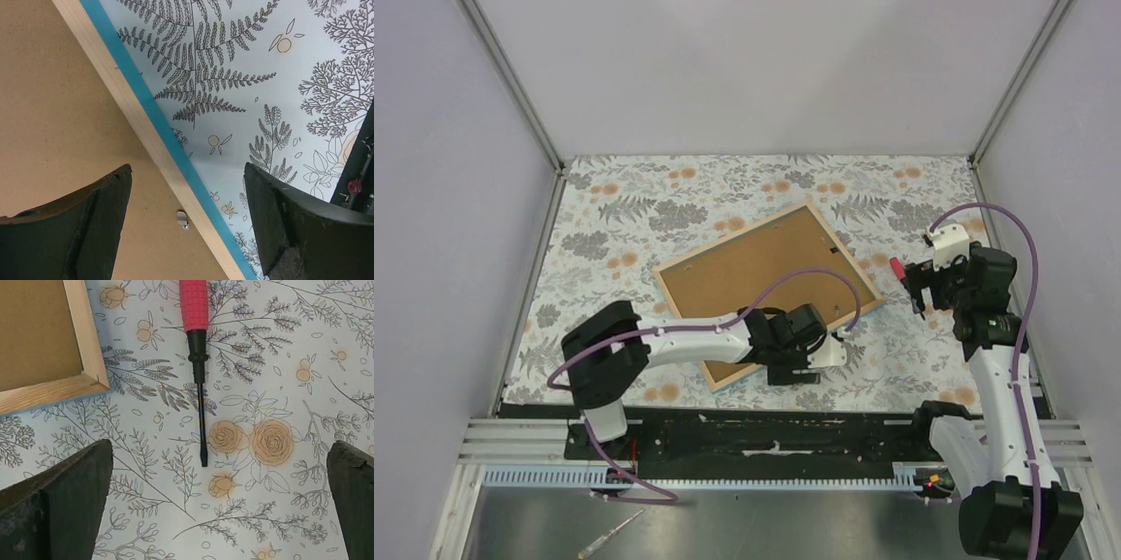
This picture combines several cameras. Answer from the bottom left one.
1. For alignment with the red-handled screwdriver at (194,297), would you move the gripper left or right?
left
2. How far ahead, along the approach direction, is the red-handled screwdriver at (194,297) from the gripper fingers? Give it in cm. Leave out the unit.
16.7
